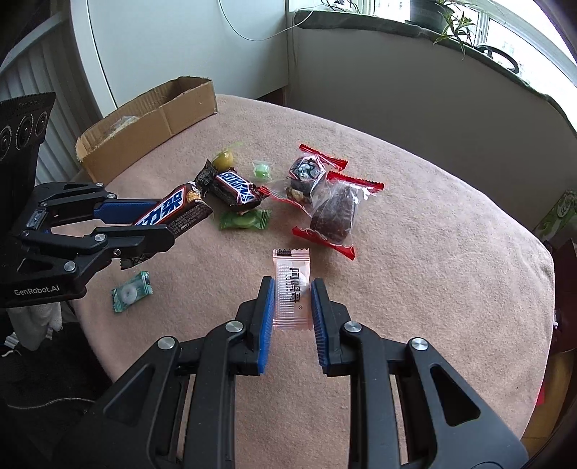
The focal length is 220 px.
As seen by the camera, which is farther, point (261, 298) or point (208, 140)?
point (208, 140)

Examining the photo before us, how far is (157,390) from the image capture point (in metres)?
0.043

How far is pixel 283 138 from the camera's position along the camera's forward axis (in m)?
0.281

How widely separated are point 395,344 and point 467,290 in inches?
5.76

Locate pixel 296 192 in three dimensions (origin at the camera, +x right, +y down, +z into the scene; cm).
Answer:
(0.6, -3.1, 19.6)

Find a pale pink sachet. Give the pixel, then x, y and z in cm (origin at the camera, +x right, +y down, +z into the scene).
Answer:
[292,292], at (0.2, 3.6, 12.0)

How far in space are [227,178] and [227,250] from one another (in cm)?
7.6

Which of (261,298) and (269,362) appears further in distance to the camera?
(269,362)

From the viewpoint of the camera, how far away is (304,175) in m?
0.199

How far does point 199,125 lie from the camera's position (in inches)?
12.80

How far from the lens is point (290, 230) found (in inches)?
7.71

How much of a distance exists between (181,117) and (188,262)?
257mm

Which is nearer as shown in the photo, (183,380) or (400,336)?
(183,380)

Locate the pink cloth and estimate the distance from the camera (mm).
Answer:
(415, 252), 177 mm

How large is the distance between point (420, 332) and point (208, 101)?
1.396 ft

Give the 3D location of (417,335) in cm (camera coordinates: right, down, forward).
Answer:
(9.7, 8.2, 13.5)

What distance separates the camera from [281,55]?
0.631 meters

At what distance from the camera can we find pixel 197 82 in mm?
337

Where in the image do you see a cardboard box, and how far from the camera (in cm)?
(144, 126), 25.4 cm

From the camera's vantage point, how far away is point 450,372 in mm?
47
